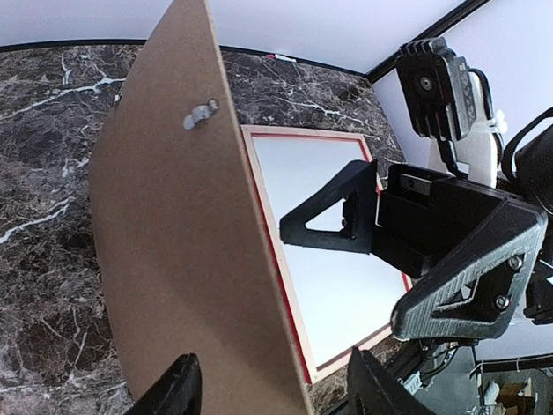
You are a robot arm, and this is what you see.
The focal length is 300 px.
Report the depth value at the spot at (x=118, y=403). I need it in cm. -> The distance between the lens and the spot at (x=118, y=403) is 27.7 centimeters.
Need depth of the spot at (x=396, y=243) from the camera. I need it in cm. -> The spot at (x=396, y=243) appears at a camera distance of 19.5 centimeters.
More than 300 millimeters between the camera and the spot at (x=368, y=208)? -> no
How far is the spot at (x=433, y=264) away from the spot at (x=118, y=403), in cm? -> The spot at (x=118, y=403) lies at a distance from the spot at (x=433, y=264) of about 36.8 centimeters.
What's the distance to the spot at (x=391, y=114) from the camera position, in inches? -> From the lens, the spot at (x=391, y=114) is about 33.2 inches away.
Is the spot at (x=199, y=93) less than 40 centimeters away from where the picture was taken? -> yes
